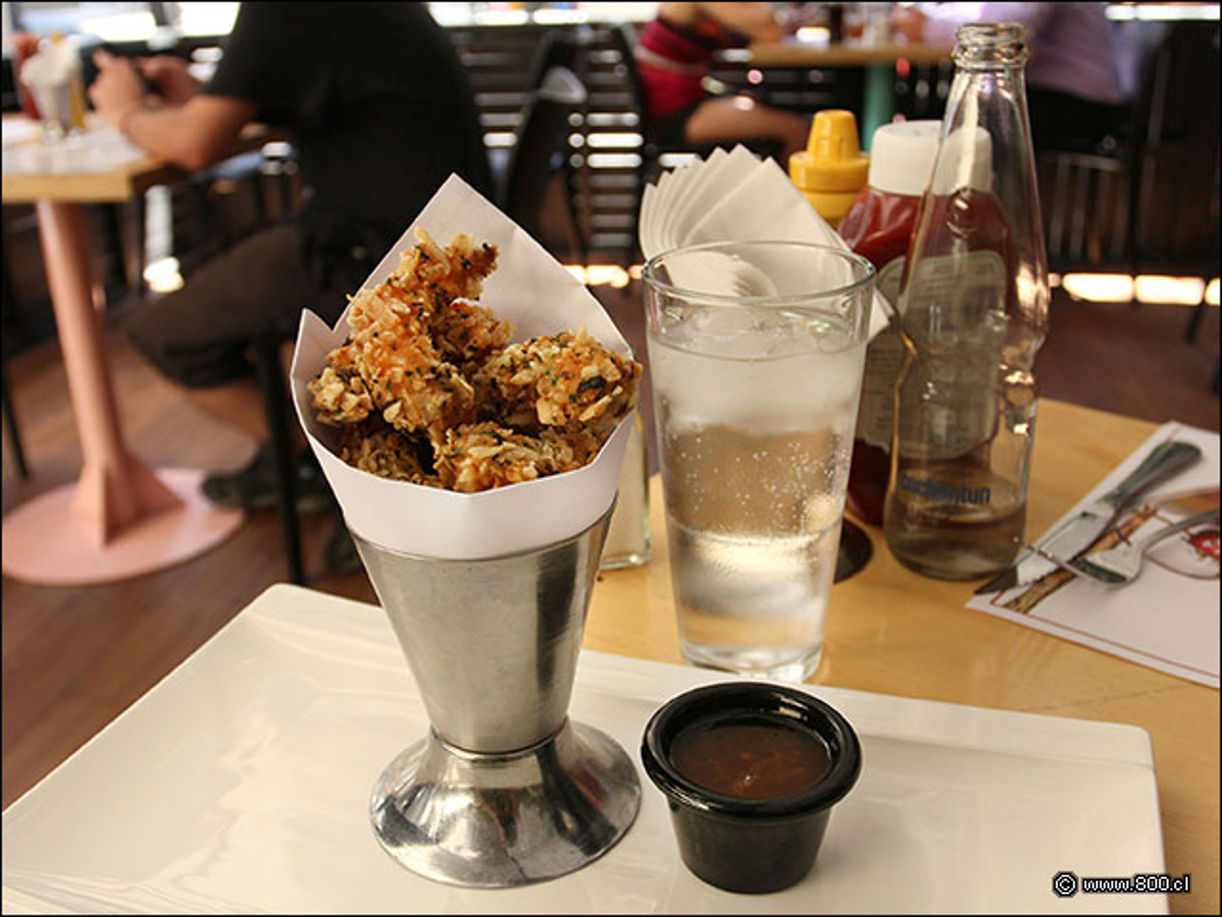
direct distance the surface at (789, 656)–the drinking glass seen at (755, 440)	4in
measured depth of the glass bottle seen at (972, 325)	28in
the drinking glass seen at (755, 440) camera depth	24in
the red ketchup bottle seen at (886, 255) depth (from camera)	28in
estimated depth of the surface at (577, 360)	20in
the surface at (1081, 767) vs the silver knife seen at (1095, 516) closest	the surface at (1081, 767)
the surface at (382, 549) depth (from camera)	20in
